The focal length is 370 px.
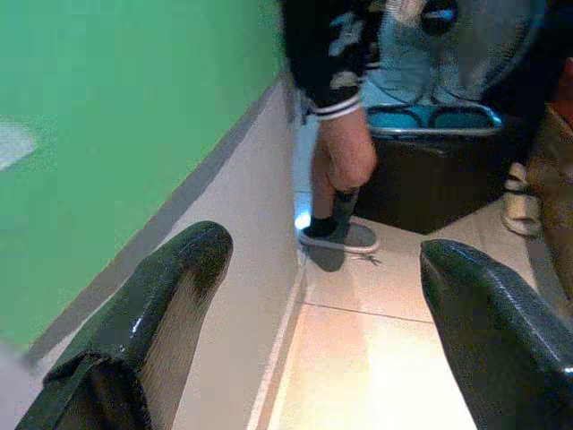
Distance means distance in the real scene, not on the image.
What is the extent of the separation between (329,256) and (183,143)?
2.665 ft

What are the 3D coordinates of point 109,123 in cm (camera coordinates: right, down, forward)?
(-12.6, -6.4, 25.1)

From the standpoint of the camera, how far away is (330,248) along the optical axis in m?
1.126

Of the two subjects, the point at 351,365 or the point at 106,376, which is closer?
the point at 106,376

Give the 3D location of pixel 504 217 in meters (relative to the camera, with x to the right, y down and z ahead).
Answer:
(0.686, 0.004, 1.167)

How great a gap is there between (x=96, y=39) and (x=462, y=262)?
25.4 cm

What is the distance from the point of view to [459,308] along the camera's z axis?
8.1cm

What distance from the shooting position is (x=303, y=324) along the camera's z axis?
3.070 feet

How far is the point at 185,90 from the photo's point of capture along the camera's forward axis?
0.336 meters

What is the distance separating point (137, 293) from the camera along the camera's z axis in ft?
0.224

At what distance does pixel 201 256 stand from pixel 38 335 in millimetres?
195

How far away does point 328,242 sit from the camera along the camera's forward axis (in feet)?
3.693

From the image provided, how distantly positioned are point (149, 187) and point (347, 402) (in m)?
0.703

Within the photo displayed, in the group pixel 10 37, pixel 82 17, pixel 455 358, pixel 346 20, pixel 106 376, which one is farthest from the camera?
pixel 346 20

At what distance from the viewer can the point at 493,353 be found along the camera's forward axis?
69 mm

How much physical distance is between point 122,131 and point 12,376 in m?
0.167

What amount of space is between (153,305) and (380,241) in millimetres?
1123

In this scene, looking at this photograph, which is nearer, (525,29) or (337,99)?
(337,99)

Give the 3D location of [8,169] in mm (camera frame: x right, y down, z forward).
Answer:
(-148, -24, 189)

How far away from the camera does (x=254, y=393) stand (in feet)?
2.297

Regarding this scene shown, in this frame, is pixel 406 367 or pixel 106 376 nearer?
pixel 106 376

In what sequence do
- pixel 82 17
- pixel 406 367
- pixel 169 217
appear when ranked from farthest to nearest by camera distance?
pixel 406 367, pixel 169 217, pixel 82 17

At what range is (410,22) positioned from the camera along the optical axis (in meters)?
0.932
